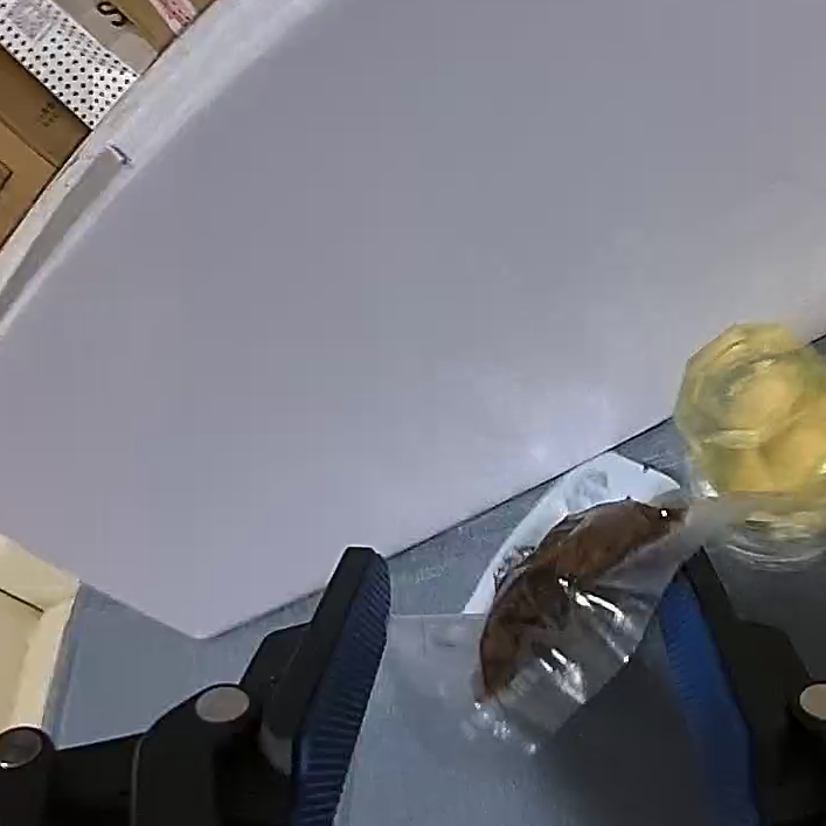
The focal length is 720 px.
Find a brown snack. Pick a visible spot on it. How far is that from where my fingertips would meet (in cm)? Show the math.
Where the fingertips would meet: pixel (523, 579), depth ≈ 12.9 cm
Brown snack: pixel (533, 604), depth ≈ 11.1 cm
Ahead = object depth − fingertip depth = 11.1 − 12.9 = -1.8 cm
Right of the fingertips ≈ 0.1 cm
Down from the fingertips ≈ -0.1 cm
Distance = √(ahead² + right² + down²) = √((-1.8)² + 0.1² + (-0.1)²) = 1.8 cm
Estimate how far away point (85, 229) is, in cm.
10.8
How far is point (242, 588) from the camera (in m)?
0.196
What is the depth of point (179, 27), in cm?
70.0
